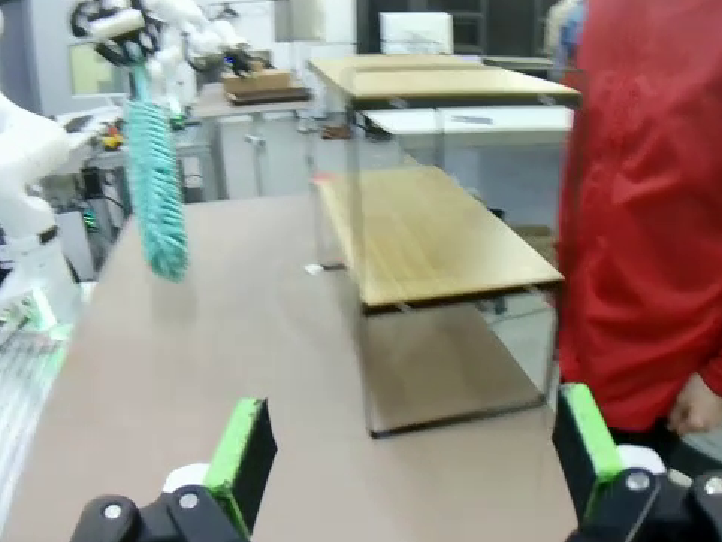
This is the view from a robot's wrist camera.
Guess how far the spot at (x=446, y=271) is from the lens. Answer in meters. Leave out the unit.
Answer: 0.530
how far between the spot at (x=340, y=418) and the spot at (x=503, y=175)
Answer in meters. Leave out the unit.
Answer: 3.976
How far apart are the spot at (x=446, y=271) and the spot at (x=390, y=257) in real space, point to point? Answer in meters. Leave out the unit.
Answer: 0.065
What distance separates the spot at (x=503, y=175) from the camera? Answer in meters. Leave out the unit.
Answer: 4.255
Give an estimate of the distance between the spot at (x=224, y=287) and the spot at (x=719, y=453). Answer in meters. Leave out the unit.
Answer: 1.055
How far into the scene is the spot at (x=719, y=453), counting from the camera? Answer in meters. Leave out the unit.
Answer: 0.933
Find the depth of the spot at (x=390, y=257). Answer in meters. Leave out the unit.
Answer: 0.564
